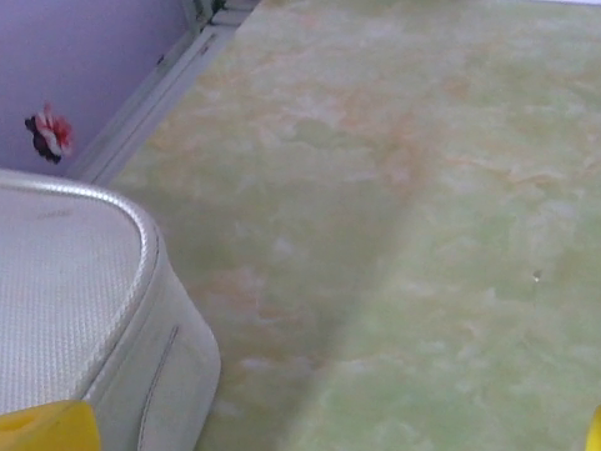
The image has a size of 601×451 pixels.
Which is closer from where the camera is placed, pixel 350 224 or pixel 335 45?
pixel 350 224

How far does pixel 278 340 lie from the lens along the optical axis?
24.3 cm

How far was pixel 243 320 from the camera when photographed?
0.253 m

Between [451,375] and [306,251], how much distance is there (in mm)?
103

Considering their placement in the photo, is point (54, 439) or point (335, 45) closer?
point (54, 439)

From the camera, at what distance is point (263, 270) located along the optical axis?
0.892 ft

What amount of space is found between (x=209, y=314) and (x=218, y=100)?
18.7 cm

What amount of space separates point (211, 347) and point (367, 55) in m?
0.274

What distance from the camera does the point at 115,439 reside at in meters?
0.151

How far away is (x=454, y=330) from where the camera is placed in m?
0.233

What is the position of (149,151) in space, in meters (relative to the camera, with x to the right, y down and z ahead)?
(-0.104, -0.051, 0.351)

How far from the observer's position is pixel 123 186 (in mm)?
331

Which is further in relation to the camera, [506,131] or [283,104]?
[283,104]

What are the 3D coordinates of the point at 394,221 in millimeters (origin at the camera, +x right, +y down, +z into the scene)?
(54, -2, 282)

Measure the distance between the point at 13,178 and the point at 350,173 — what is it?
0.603ft

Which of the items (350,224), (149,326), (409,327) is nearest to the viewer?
(149,326)

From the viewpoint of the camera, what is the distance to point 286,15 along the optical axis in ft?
1.478

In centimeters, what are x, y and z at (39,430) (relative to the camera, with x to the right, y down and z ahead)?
(-4.2, 3.3, 8.0)

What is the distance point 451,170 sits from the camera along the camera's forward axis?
11.90 inches

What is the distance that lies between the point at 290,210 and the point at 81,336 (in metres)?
0.169

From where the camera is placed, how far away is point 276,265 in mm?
273

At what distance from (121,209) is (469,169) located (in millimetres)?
211

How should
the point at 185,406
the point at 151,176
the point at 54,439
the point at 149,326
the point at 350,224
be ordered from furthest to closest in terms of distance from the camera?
the point at 151,176 → the point at 350,224 → the point at 185,406 → the point at 149,326 → the point at 54,439
